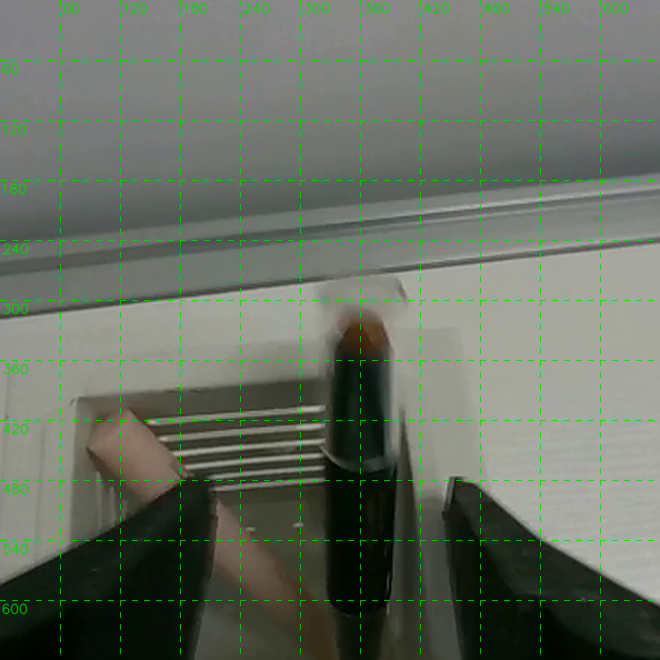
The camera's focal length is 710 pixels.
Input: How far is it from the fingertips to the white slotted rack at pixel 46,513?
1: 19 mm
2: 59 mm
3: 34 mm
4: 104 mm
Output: 2: 59 mm
